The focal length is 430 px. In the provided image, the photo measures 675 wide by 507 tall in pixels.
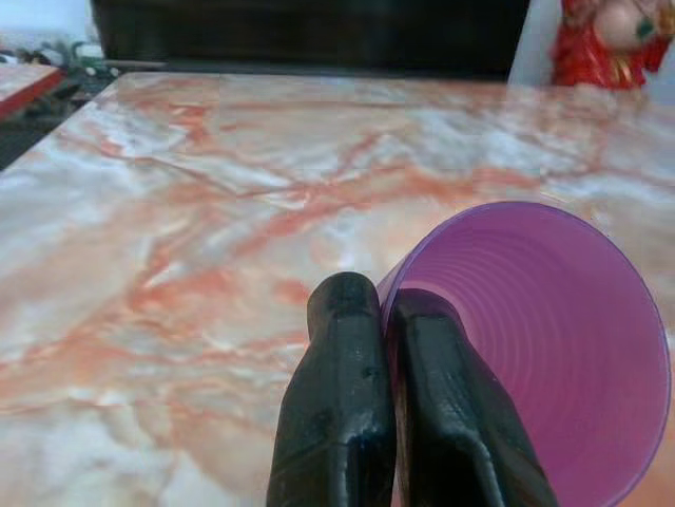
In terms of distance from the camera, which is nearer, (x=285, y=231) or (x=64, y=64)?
(x=285, y=231)

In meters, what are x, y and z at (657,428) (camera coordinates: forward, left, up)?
(0.089, -0.068, -0.037)

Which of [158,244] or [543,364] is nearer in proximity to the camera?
[543,364]

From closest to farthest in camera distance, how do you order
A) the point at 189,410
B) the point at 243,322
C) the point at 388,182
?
the point at 189,410 → the point at 243,322 → the point at 388,182

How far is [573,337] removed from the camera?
0.118m

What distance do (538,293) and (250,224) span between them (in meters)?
0.235

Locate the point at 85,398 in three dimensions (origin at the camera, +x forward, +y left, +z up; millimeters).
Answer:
(196, 117, -68)

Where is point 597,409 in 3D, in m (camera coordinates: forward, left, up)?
(0.104, -0.064, -0.039)

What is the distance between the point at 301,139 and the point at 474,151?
19.0 centimetres

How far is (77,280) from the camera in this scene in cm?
26.2

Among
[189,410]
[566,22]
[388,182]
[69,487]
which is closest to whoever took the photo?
[69,487]

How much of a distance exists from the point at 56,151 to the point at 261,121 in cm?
21.1

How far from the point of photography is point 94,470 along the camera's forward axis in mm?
170

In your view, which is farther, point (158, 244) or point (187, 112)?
point (187, 112)

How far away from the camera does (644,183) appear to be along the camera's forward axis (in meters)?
0.427

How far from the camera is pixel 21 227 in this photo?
30.4 cm

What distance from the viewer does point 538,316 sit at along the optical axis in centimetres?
12.9

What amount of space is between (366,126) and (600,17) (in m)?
0.883

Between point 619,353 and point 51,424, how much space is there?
218 mm

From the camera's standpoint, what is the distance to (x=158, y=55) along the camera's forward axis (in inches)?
40.81

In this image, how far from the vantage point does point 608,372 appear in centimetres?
10.6

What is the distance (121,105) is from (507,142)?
473mm

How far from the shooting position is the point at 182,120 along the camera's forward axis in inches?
19.36
